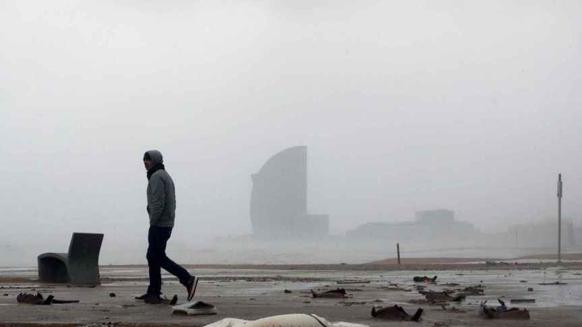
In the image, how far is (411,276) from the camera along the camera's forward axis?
22.3 meters

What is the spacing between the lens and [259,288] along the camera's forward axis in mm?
15635

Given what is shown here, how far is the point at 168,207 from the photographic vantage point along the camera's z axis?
476 inches

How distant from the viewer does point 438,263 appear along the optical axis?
4126 cm

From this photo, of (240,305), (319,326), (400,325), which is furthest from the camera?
(240,305)

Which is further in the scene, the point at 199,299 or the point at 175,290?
the point at 175,290

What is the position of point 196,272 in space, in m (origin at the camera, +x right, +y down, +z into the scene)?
(-2.95, 3.40, 28.91)

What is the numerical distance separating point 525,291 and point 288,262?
4244 cm

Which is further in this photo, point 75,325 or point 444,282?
point 444,282

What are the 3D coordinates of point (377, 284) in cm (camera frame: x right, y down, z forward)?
(162, 226, 1737)

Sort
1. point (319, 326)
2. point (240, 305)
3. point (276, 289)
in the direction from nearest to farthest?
point (319, 326)
point (240, 305)
point (276, 289)

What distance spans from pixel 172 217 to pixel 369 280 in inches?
300

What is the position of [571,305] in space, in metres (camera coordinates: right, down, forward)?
(3.32, 1.68, 11.04)

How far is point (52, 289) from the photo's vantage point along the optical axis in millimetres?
15166

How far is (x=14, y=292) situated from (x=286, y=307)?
219 inches

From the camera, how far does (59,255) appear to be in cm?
1698

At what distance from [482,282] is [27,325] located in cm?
1095

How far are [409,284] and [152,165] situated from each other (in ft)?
22.5

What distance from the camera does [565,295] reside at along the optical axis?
42.9 feet

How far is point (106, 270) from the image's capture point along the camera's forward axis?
31.3 metres

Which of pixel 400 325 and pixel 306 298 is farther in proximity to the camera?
pixel 306 298

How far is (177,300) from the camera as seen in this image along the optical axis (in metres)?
11.9

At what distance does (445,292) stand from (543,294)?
64.8 inches
